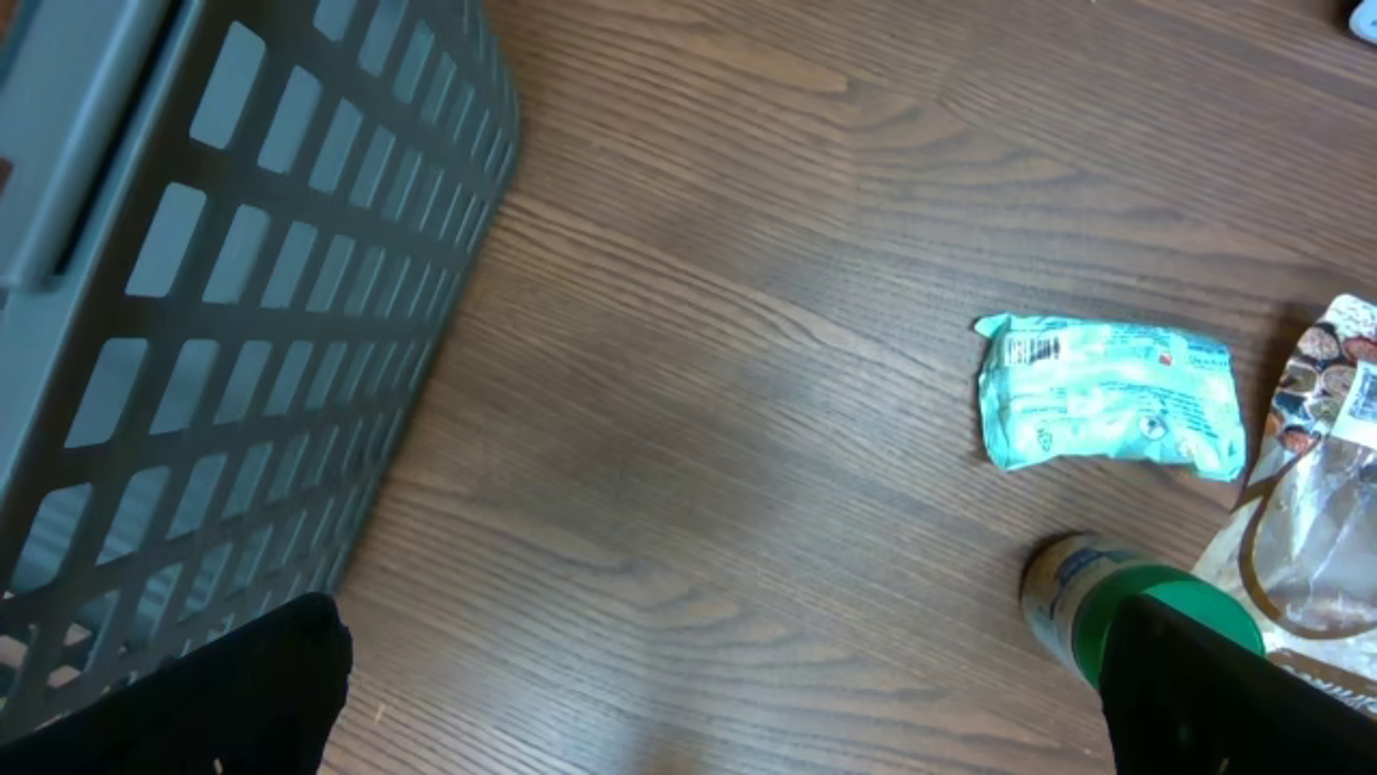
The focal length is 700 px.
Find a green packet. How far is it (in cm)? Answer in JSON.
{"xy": [1098, 388], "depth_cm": 33.9}
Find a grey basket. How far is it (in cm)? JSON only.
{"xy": [218, 345], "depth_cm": 18.1}
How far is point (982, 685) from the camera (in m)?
0.376
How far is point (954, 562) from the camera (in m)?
0.375
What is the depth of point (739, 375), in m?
0.380
